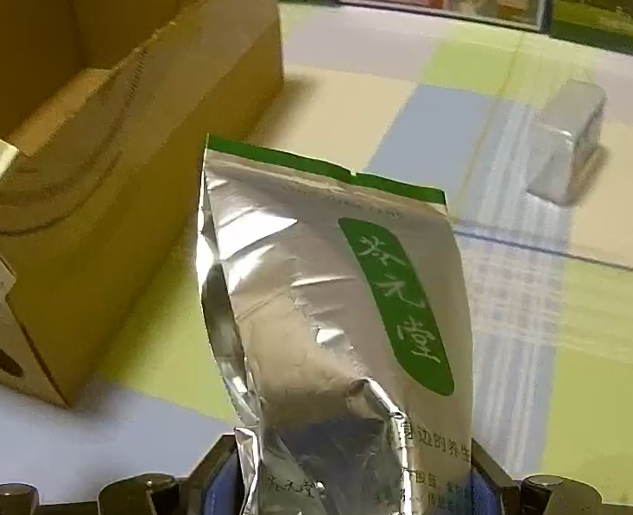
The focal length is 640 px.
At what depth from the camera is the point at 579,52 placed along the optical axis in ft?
1.914

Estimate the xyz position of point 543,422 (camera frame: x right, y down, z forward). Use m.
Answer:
(0.112, 0.080, 0.298)

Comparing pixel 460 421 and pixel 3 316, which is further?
pixel 3 316

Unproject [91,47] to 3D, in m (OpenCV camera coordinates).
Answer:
(-0.212, -0.199, 0.563)

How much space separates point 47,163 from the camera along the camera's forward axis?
0.861 ft

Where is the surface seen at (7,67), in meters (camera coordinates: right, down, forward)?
(-0.259, -0.161, 0.482)

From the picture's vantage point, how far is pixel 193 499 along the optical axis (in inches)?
3.93

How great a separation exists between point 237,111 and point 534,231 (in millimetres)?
222

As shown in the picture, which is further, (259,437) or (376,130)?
(376,130)

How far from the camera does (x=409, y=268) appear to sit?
145 millimetres

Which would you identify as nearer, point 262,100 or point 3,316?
point 3,316

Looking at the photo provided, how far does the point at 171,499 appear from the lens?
9.8cm

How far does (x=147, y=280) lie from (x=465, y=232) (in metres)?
0.198

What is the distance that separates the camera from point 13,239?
0.251 meters

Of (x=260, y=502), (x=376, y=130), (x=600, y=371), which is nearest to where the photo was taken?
(x=260, y=502)

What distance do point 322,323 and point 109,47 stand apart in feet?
1.694

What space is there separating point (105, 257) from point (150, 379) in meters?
0.067

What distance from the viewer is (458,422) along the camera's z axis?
0.118m

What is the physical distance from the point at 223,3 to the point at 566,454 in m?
0.331

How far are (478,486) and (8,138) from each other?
1.678 ft

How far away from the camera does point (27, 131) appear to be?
0.510m

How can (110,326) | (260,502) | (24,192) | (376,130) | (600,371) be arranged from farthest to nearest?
1. (376,130)
2. (110,326)
3. (600,371)
4. (24,192)
5. (260,502)

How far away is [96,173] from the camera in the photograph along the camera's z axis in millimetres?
301
